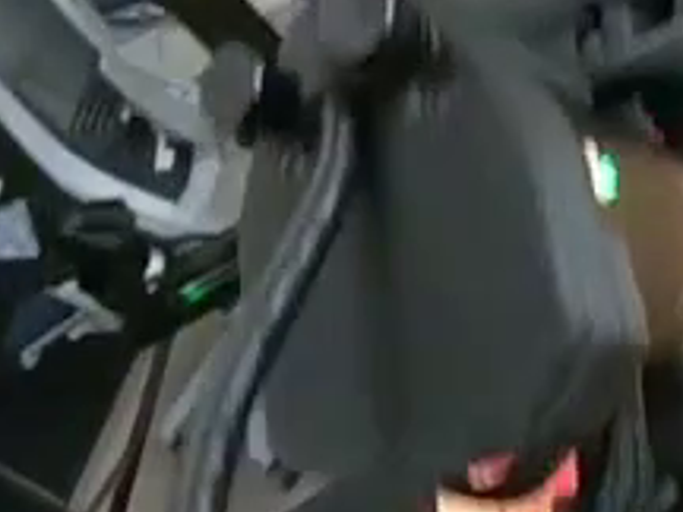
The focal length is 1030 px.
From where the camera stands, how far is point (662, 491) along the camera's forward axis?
176 mm

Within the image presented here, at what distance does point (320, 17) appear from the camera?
0.558 ft

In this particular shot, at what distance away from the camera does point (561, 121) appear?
0.15 metres

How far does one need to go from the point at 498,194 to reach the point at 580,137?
17 millimetres

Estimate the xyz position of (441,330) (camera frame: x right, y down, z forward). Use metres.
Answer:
(0.015, 0.011, 0.149)

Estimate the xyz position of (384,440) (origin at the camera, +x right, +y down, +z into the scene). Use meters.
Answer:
(0.007, 0.027, 0.154)

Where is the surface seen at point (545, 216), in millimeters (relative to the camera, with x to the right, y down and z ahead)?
(28, -6, 141)

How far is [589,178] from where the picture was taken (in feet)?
0.48

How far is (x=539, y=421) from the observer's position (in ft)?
0.45

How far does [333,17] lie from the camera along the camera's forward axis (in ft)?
0.55

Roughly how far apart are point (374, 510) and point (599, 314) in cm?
5.9

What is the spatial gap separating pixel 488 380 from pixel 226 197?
1886 mm

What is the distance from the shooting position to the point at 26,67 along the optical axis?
1.93m

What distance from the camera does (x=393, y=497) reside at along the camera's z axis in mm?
91

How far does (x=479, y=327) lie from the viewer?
0.14 m
